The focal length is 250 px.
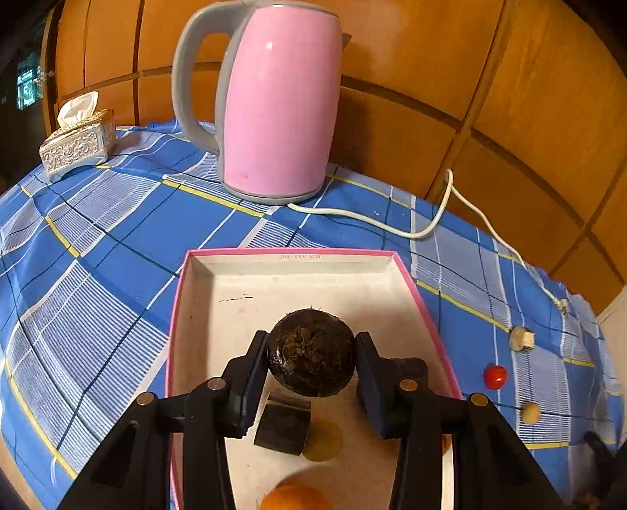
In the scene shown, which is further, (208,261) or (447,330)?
(447,330)

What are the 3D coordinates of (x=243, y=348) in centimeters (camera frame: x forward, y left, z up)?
(16.2, 5.0, -6.6)

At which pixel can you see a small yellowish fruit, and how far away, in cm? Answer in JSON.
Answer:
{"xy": [323, 440], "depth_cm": 11.1}

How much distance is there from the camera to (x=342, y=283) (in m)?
0.221

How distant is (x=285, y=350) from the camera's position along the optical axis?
0.096m

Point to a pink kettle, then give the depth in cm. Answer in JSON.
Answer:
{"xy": [274, 102], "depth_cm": 20.7}

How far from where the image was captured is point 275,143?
0.238 metres

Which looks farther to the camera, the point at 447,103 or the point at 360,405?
the point at 447,103

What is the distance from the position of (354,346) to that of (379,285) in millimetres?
130

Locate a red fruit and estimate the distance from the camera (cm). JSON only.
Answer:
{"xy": [495, 376], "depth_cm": 16.8}

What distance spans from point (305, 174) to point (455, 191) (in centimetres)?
23.5

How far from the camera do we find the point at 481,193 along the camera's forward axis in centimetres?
36.8

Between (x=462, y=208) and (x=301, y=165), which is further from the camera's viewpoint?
(x=462, y=208)

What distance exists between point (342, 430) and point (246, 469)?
6.9 centimetres

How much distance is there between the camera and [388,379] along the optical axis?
0.245ft

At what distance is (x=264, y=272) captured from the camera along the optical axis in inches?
8.10

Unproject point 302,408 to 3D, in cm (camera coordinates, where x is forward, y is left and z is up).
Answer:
(11.3, 0.6, -8.2)

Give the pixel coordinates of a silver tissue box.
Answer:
(78, 144)

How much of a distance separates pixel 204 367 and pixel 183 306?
0.148ft

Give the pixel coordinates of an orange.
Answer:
(297,497)

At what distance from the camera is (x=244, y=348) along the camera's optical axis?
0.162 meters

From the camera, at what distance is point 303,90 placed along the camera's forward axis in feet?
0.677

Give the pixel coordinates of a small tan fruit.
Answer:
(531, 412)
